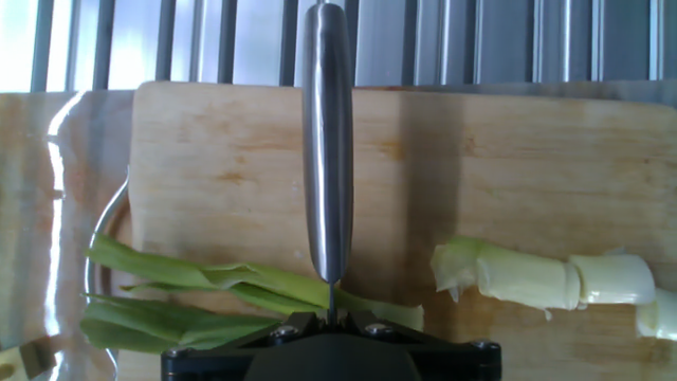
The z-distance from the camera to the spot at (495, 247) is 280 mm.
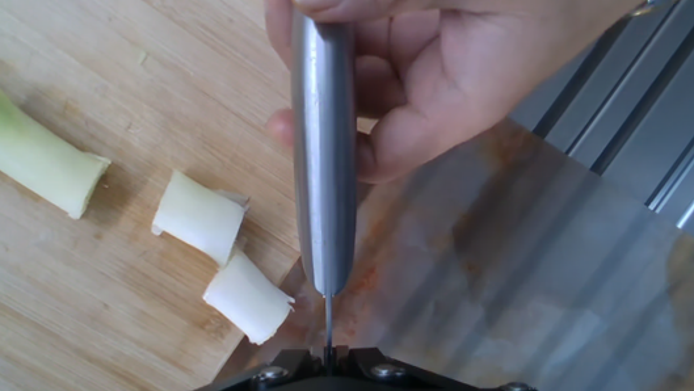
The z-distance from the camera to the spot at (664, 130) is 337 mm.
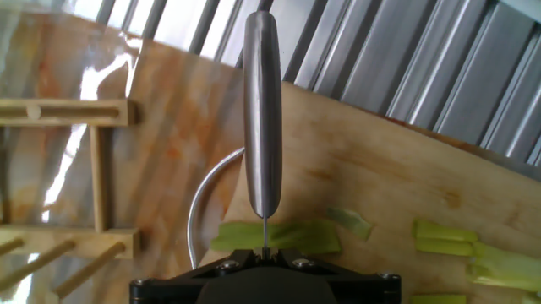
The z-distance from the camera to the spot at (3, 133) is 327 mm.
